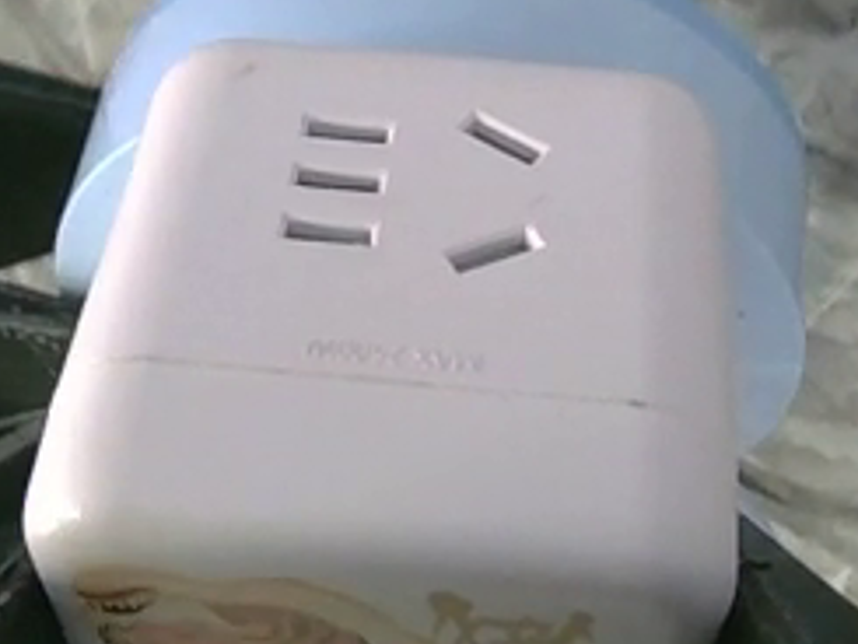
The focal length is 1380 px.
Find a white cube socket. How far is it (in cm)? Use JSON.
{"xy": [397, 323], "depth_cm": 11.4}
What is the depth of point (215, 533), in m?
0.10
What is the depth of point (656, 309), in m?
0.12
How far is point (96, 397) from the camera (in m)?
0.11
